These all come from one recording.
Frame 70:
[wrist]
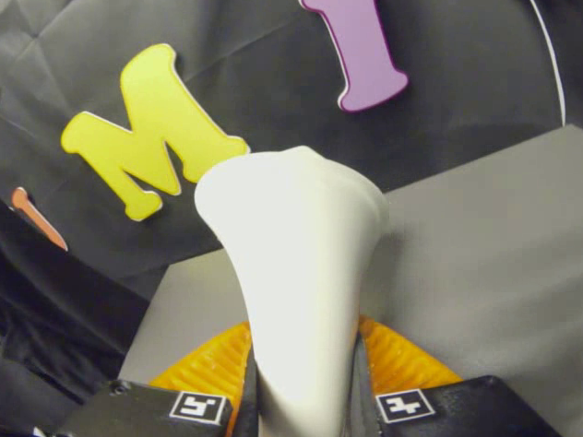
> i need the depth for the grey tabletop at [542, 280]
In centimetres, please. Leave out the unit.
13.9
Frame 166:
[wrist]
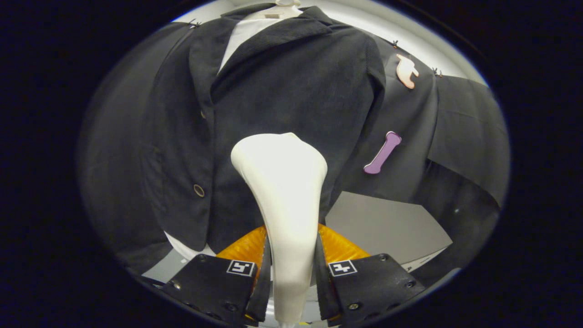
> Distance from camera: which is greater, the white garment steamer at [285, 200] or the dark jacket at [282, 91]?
dark jacket
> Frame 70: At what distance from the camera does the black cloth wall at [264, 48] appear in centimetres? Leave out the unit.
43.0
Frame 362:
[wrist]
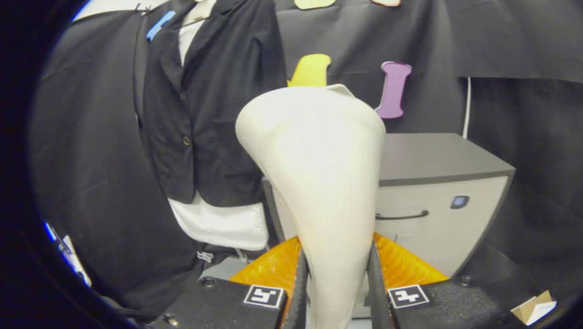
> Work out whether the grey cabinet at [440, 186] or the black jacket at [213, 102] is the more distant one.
black jacket
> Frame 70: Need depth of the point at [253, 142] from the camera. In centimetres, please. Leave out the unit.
52.2
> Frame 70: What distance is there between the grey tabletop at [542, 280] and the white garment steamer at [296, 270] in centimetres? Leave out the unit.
15.7
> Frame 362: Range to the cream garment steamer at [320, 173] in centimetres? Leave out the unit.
12.1
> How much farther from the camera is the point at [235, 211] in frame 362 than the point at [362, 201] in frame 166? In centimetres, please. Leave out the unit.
12.6
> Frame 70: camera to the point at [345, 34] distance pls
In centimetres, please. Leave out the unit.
42.8
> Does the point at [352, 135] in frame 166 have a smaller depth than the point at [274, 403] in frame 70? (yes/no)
no
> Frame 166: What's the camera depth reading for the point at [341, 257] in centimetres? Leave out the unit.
8.0
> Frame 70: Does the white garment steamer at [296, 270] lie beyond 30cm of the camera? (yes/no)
no
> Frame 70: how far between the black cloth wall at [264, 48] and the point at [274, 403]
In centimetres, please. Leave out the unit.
52.8
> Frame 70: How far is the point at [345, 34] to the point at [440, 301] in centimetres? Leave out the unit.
50.0
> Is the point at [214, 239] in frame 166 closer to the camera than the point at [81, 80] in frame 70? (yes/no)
yes
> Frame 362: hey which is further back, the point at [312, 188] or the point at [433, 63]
point at [433, 63]
